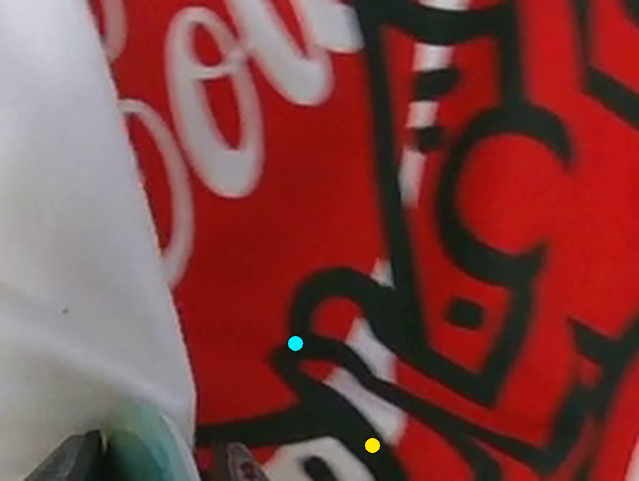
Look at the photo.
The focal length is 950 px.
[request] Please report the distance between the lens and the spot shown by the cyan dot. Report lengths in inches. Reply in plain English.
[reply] Around 8.2 in.
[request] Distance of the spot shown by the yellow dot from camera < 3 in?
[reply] No.
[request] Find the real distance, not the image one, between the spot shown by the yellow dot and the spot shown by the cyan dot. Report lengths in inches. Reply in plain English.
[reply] My estimate is 1.2 in.
